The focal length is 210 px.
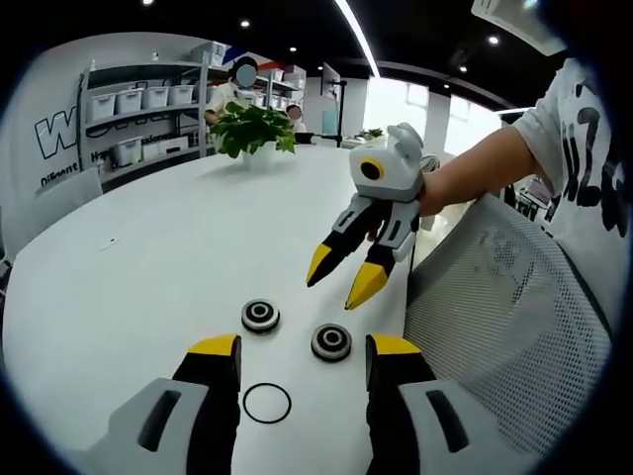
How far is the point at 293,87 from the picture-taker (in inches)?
130.64

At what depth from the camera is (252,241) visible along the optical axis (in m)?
0.371

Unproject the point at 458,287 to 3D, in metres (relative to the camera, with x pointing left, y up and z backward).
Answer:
(-0.194, -0.061, -0.225)

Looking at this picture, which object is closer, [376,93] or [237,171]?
[237,171]

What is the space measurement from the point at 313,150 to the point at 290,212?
1077 mm

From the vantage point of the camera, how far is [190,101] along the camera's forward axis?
1624 mm

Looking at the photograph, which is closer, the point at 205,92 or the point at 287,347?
the point at 287,347

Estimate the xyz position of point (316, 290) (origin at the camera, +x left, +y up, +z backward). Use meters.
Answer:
(-0.006, -0.067, -0.282)

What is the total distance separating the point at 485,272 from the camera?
7.44 inches

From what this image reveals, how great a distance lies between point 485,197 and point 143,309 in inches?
19.88

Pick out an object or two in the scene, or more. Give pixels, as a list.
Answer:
- mesh chair (496, 297)

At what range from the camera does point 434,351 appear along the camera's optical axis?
0.638 ft

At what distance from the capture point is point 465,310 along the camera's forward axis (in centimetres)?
19.2

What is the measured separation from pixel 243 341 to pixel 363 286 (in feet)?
0.461

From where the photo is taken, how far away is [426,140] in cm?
406.1

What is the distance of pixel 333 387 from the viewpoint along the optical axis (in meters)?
0.167

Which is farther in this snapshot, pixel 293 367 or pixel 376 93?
pixel 376 93

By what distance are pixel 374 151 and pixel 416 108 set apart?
17.490ft
